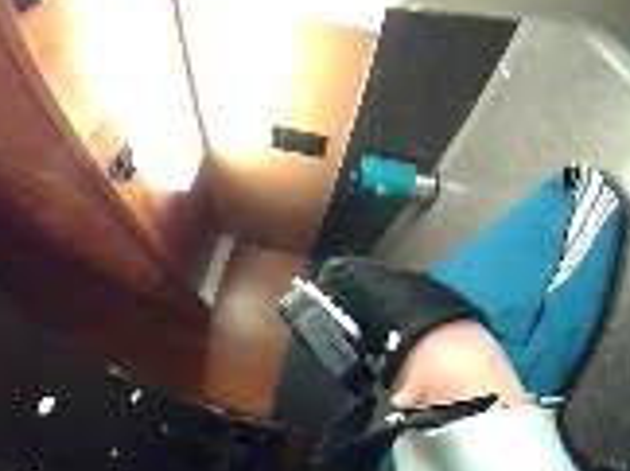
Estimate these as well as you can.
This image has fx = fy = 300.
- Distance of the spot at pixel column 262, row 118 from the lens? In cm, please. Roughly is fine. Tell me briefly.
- 60cm or so.
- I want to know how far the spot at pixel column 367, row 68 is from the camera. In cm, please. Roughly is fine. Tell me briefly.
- About 45cm from the camera.
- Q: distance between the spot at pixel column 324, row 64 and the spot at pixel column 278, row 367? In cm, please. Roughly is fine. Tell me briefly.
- Just about 103cm.
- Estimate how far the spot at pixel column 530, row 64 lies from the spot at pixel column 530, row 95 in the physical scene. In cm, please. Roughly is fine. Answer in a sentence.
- That's roughly 5cm.
